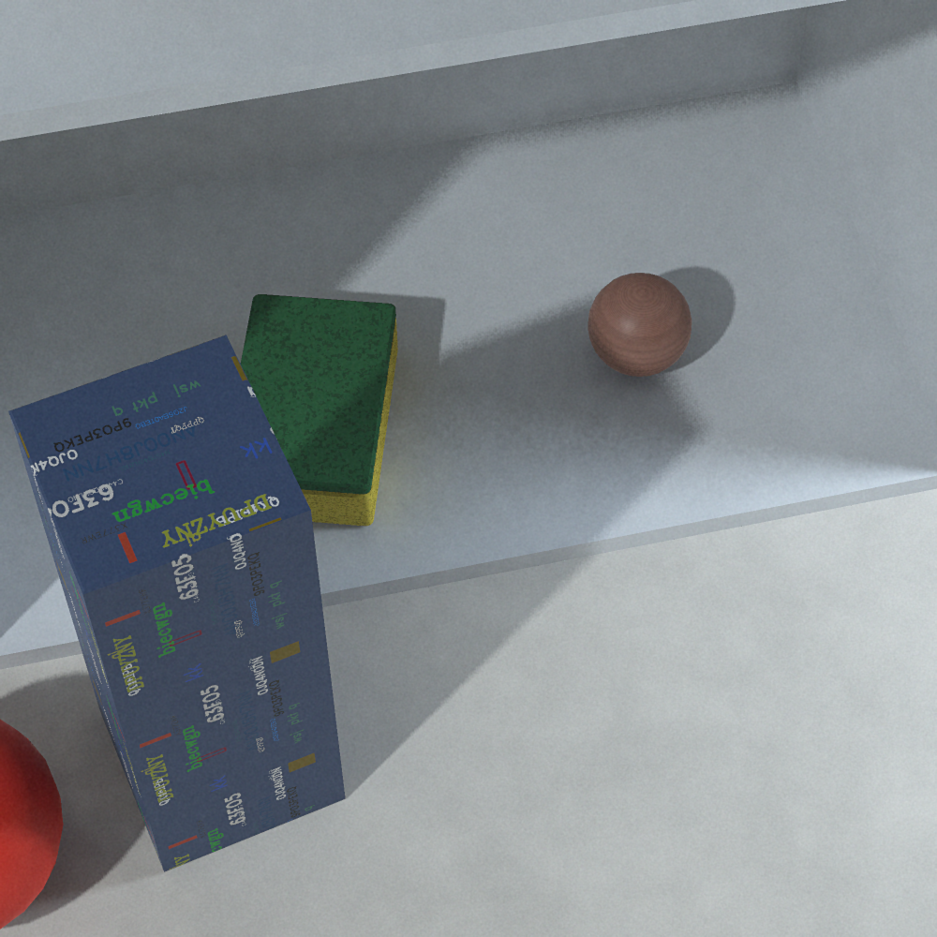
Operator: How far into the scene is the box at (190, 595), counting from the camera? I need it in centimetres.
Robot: 68.9 cm
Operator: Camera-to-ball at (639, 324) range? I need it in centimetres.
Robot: 91.0 cm
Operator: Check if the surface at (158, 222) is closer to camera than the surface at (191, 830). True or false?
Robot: False
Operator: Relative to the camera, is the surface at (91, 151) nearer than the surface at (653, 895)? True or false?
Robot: False
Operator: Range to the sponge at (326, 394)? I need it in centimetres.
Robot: 90.2 cm
